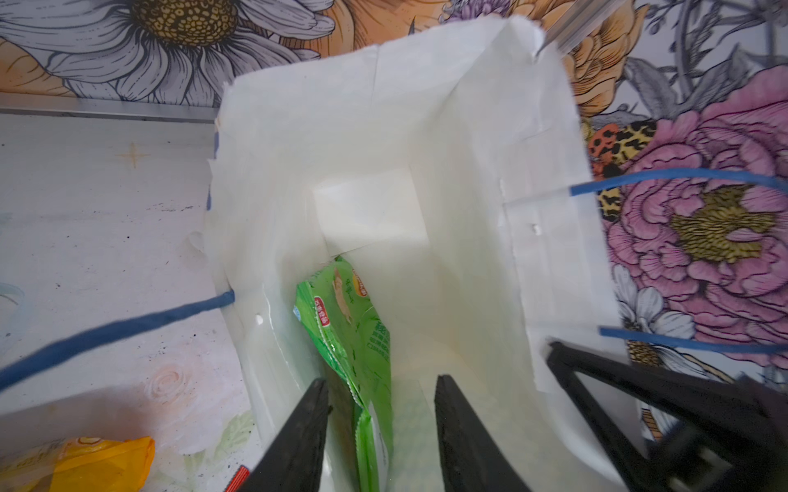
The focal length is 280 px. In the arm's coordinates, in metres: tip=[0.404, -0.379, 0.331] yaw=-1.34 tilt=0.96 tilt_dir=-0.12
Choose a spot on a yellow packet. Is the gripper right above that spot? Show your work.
Yellow packet: at (86, 463)
Spot straight below the gripper: (272, 375)
Error right in the image ~ -0.140 m
Error up in the image ~ -0.059 m
Image right, in the arm's axes = (cos(yaw), sin(yaw)) = (cos(-1.34), sin(-1.34)) = (0.229, -0.973)
Image up, in the arm's axes = (-sin(yaw), cos(yaw)) = (0.973, 0.229)
Move = error right * image right + error up * image up = -0.140 * (0.229, -0.973) + (-0.059) * (0.973, 0.229) = (-0.089, 0.123) m
Target = tip + move = (0.404, -0.379) + (-0.089, 0.123) = (0.315, -0.256) m
Length of the move = sqrt((-0.089)**2 + 0.123**2) = 0.152 m
Lined up (within 0.02 m)? 0.152 >= 0.02, so no
